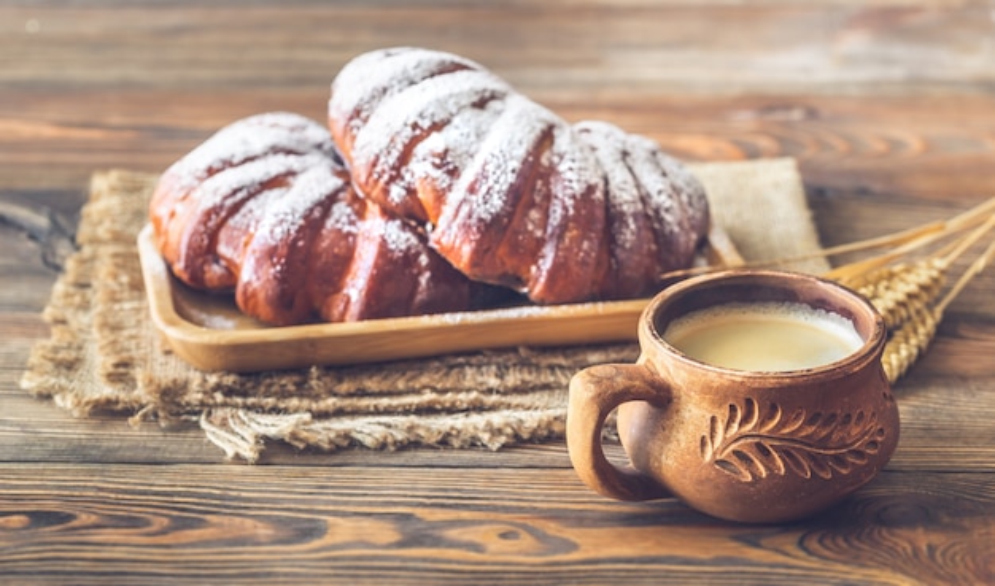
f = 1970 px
Prompt: If I drew a straight line from point (264, 346) to point (177, 205), how long would it be, in inches? Round it. Reply in plain English.
Response: ~4 in

Prompt: From where the camera is, is the wooden tray at (358, 340) the more distant one compared to the clay mug at (739, 410)?
Response: yes

Prompt: is the burlap cloth at (358, 394) further away than 63 in from cam
Response: no

Prompt: What's the depth to the mug rim at (763, 275), in inches? Round it. Reply in plain English.
Response: 28 in from the camera.

Prompt: What's the depth of point (668, 383) in this frame, in inches? Round it. Reply in plain English.
Response: Estimated at 26 in.

